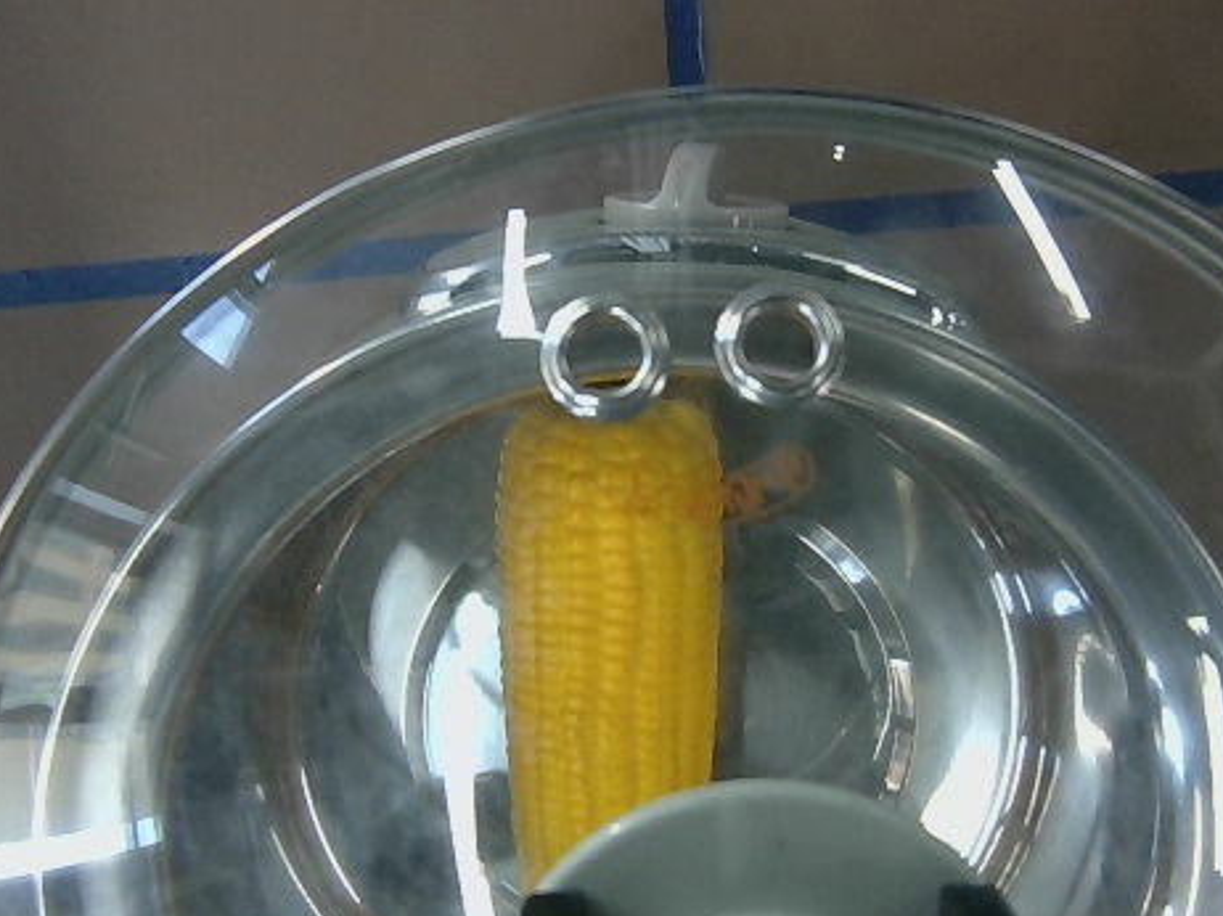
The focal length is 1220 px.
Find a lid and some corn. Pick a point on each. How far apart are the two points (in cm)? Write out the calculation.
Lid: at (877, 398), depth: about 24.0 cm
Corn: at (604, 504), depth: about 26.1 cm
Gap in the image plane: about 5.8 cm
Depth gap = 26.1 - 24.0 = 2.1 cm
Total distance = sqrt(gap in the image plane^2 + depth gap^2) = sqrt(5.8^2 + 2.1^2) = 6.2 cm
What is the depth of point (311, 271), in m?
0.21
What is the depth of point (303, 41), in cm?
32.3
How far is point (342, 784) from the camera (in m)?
0.28
